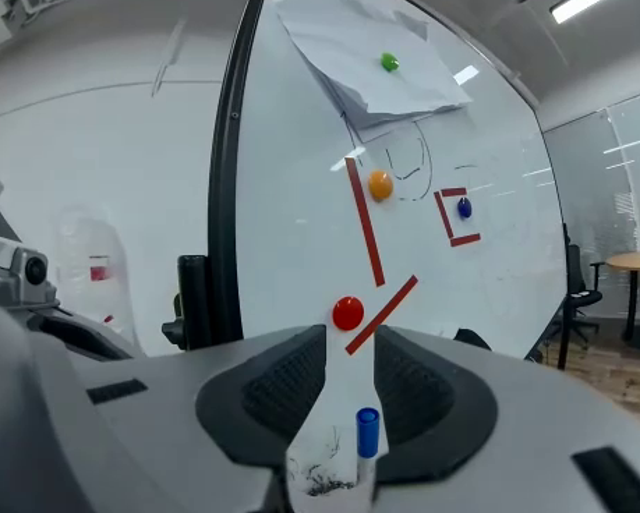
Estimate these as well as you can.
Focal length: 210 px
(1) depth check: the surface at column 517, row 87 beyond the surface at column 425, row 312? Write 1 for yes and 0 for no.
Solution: 1
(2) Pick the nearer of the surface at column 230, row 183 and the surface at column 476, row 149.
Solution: The surface at column 230, row 183
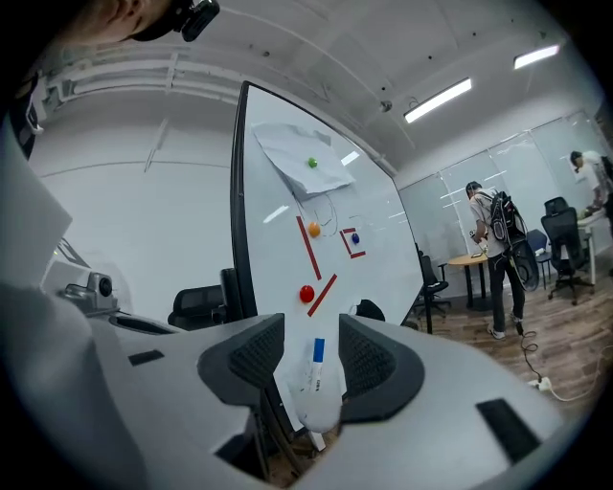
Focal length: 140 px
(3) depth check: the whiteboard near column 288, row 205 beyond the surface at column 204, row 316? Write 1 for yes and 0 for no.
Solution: 0
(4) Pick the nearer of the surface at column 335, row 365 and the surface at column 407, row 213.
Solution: The surface at column 335, row 365
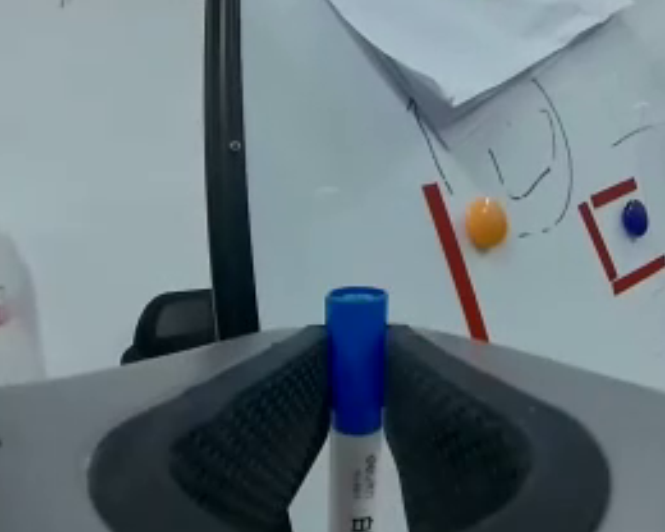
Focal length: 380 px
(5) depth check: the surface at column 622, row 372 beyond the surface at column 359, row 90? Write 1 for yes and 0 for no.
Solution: 1
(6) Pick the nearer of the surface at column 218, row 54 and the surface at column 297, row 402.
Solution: The surface at column 297, row 402
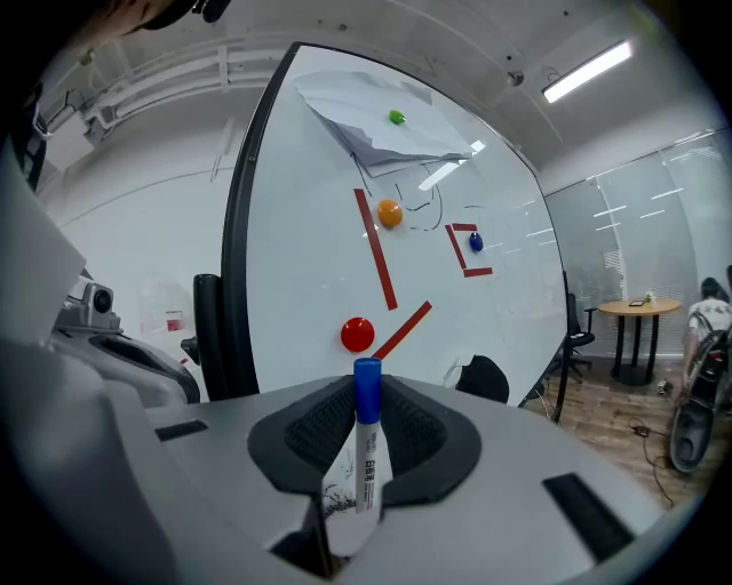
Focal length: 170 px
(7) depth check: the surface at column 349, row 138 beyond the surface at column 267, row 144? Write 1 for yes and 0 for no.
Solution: 1
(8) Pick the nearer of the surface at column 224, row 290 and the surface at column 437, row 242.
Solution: The surface at column 224, row 290
